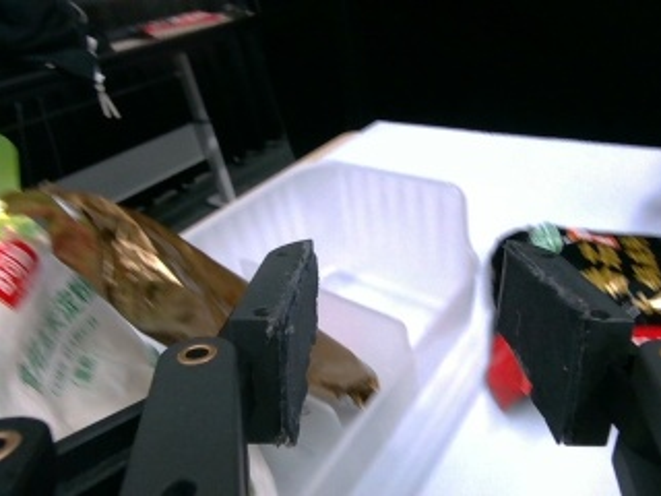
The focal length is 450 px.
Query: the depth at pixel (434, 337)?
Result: 24.0 cm.
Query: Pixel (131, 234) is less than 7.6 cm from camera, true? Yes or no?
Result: No.
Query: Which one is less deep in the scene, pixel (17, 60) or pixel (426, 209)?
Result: Pixel (426, 209).
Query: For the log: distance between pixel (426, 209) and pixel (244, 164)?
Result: 210.7 cm.
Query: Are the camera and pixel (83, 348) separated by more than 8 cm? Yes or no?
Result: Yes.
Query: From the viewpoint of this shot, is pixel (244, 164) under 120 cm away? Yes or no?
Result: No.
